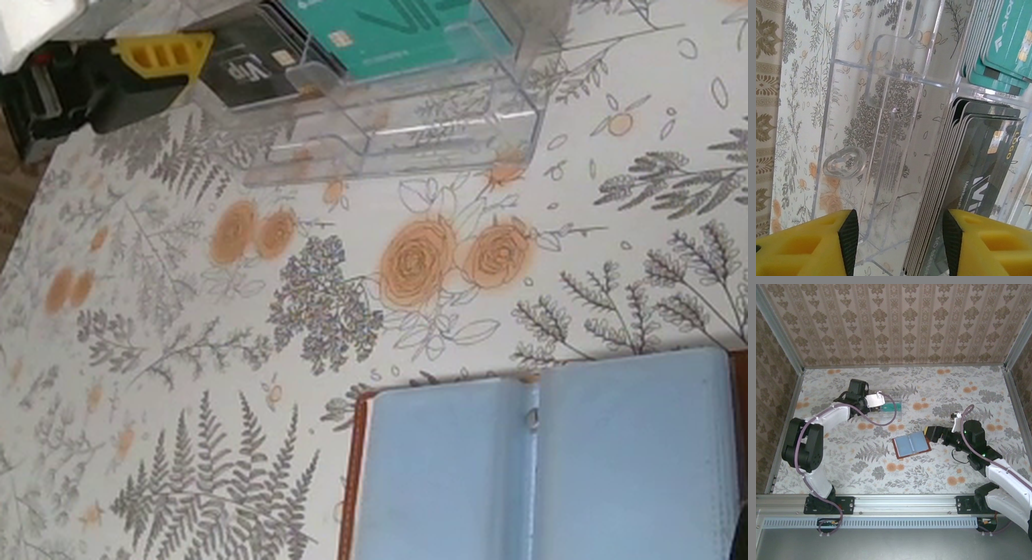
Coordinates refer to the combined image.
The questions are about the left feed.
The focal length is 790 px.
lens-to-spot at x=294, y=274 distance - 0.39 m
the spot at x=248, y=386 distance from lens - 0.38 m
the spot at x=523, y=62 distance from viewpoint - 0.33 m
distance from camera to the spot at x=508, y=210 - 0.31 m
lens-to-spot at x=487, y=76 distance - 0.33 m
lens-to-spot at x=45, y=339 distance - 0.57 m
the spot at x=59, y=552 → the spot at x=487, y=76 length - 0.35 m
